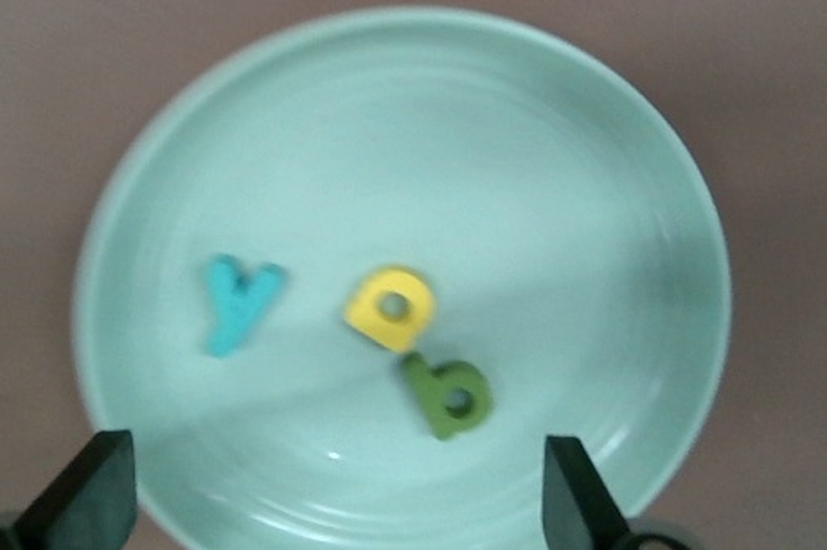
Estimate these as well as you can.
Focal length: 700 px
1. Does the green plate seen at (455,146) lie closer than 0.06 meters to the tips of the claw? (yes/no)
No
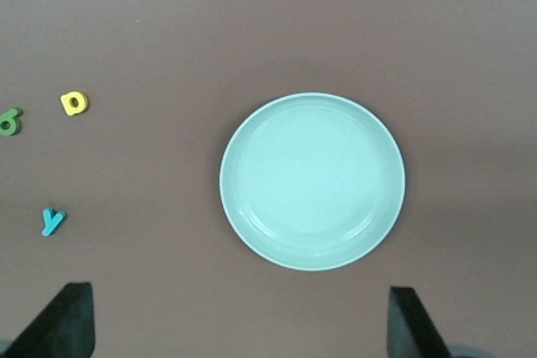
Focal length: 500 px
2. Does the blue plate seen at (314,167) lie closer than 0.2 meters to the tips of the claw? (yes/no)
No
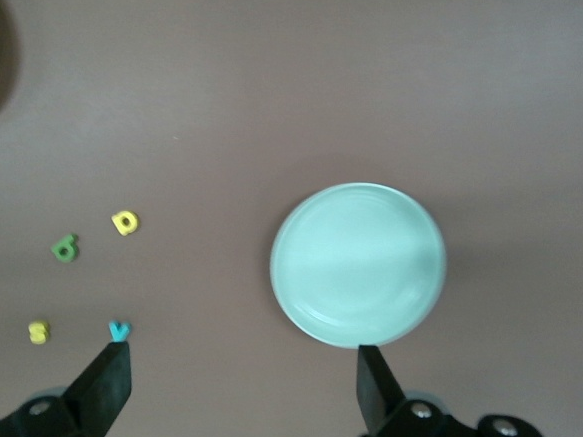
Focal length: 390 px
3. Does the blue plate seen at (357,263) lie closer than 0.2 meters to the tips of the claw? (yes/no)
No
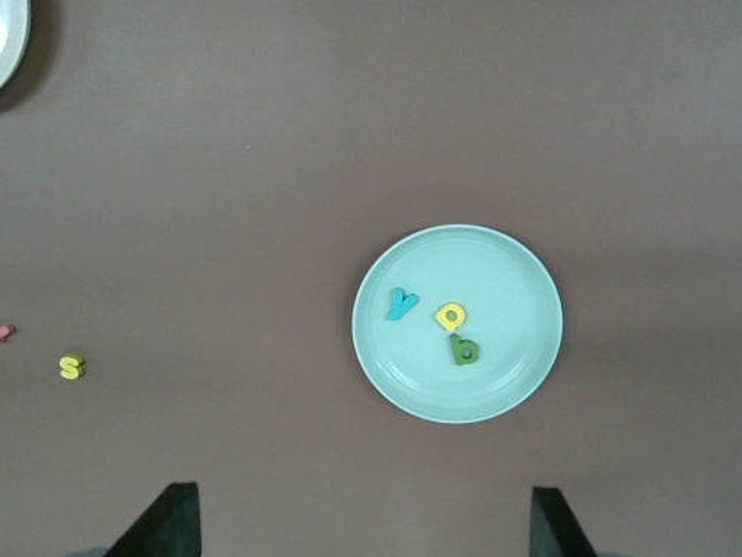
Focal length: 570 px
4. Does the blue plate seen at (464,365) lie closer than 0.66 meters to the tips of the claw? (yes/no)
Yes
